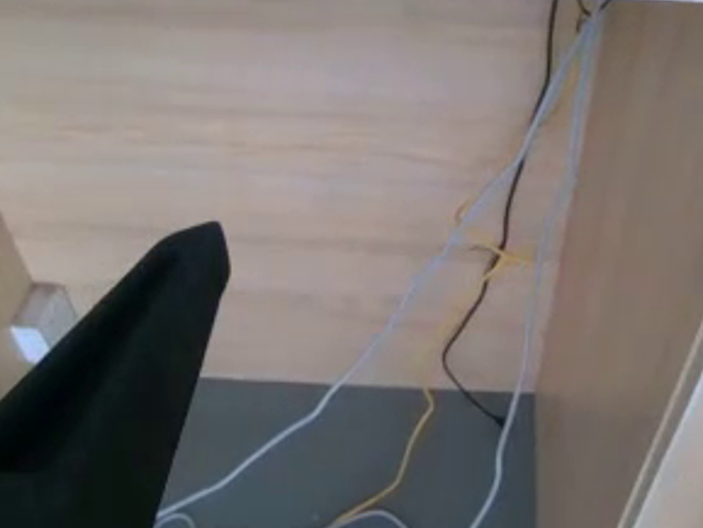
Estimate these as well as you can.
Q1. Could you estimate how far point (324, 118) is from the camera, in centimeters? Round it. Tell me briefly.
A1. I'd say 94 centimetres.

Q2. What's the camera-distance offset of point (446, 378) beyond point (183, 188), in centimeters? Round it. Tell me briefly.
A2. Just about 18 centimetres.

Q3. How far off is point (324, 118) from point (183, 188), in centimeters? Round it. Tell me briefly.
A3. Approximately 22 centimetres.

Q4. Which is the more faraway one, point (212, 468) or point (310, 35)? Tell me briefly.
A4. The farther one is point (212, 468).

